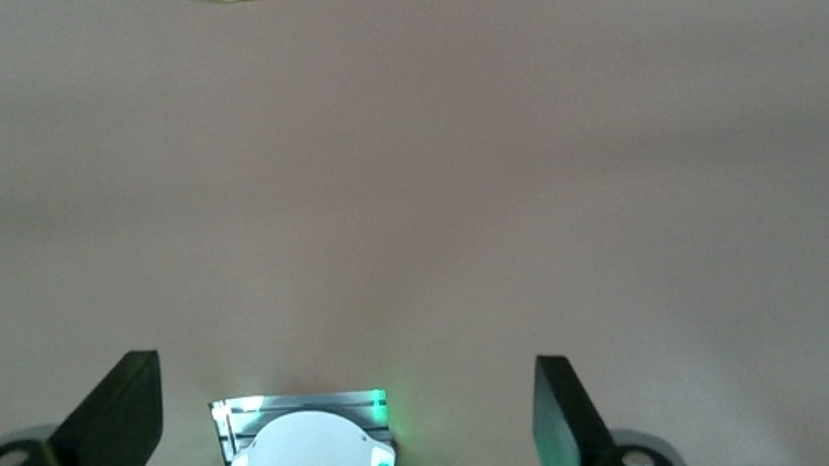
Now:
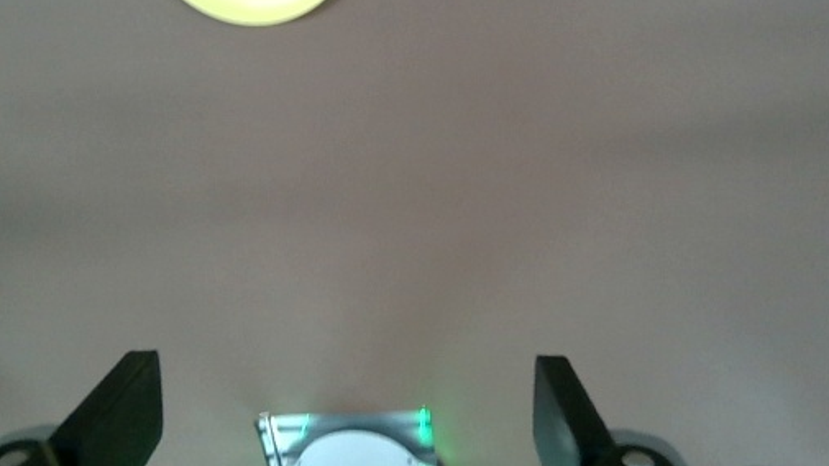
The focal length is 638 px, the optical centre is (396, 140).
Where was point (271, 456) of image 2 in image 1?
[225, 438]
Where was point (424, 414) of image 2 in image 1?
[378, 394]
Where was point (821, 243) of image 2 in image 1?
[753, 224]
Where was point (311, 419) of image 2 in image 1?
[265, 400]
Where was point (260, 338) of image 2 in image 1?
[218, 319]
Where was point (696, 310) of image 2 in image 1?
[640, 288]
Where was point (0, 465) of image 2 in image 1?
on the gripper
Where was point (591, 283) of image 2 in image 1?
[544, 262]
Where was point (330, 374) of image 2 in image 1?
[288, 355]
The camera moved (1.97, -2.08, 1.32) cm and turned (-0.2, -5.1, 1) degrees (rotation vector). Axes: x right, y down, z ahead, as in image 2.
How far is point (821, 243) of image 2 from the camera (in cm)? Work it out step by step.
In image 1: (753, 224)
Lens distortion: small
Without the rotation = (753, 224) rotated by (0.2, 5.1, -1) degrees = (833, 219)
Shift in y = 219 - 243 = -24 px
Pixels from centre = 219 - 140 = 79 px
Depth = (focal length * move down - pixels from centre * move ahead) / shift = (638 * (-2.08) - 79 * 1.32) / (-24) = (-1327.04 - 104.28) / (-24) = -1431.32 / (-24) = 59.6 cm
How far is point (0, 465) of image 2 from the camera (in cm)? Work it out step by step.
In image 1: it moves with the camera, so can't triangulate
Depth: about 10.3 cm
